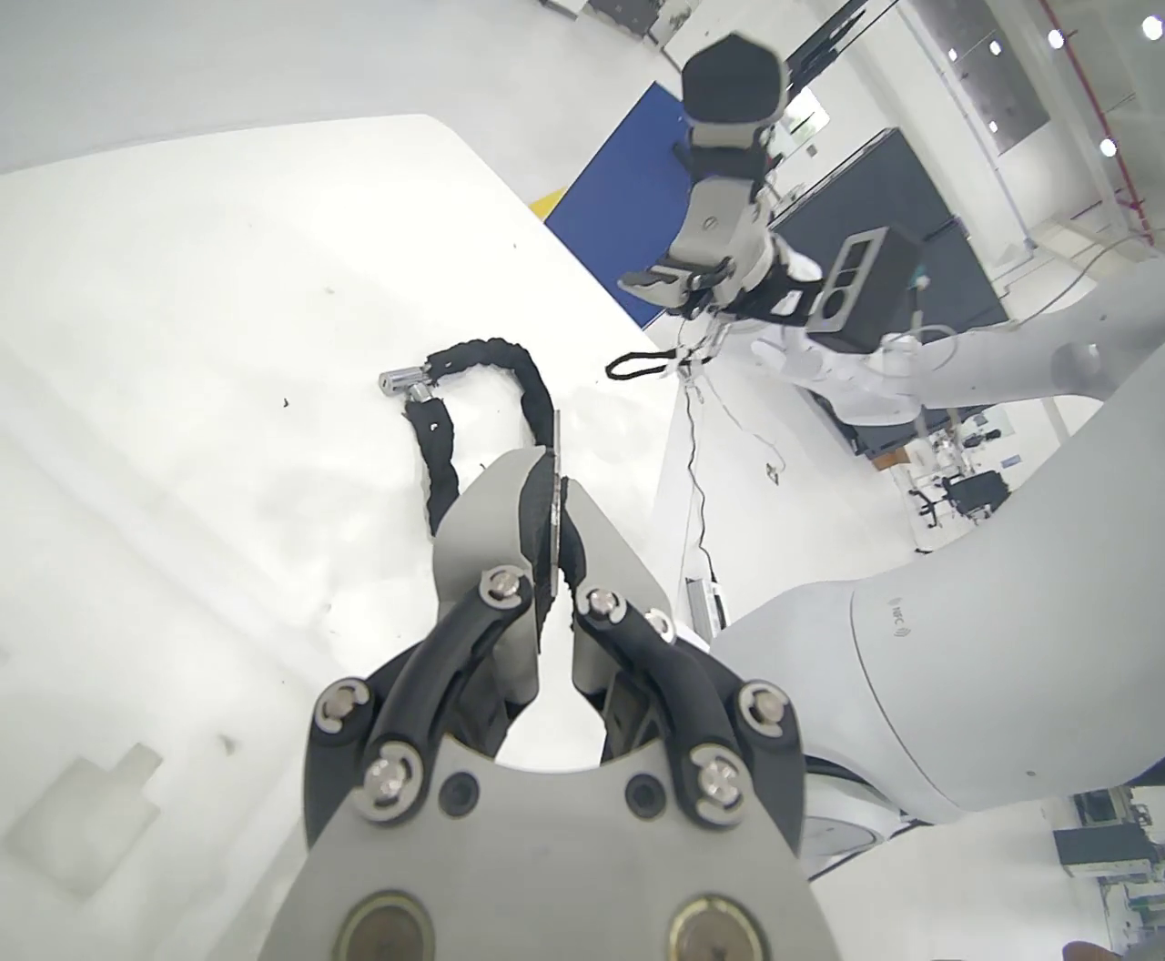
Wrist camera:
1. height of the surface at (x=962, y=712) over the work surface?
Its height is 8.4 inches.
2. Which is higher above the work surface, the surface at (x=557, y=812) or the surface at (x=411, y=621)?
The surface at (x=557, y=812) is higher.
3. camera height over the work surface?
It's 11.8 inches up.
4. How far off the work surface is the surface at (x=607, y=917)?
It's 10.0 inches up.
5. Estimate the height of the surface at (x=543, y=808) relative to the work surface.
Its height is 9.6 inches.
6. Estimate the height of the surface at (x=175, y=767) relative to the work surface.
It's 1.4 inches up.
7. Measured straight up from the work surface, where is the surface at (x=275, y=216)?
Its height is 0.0 inches.
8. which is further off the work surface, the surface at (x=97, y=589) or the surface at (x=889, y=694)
It's the surface at (x=889, y=694).
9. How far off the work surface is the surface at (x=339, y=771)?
It's 8.7 inches up.
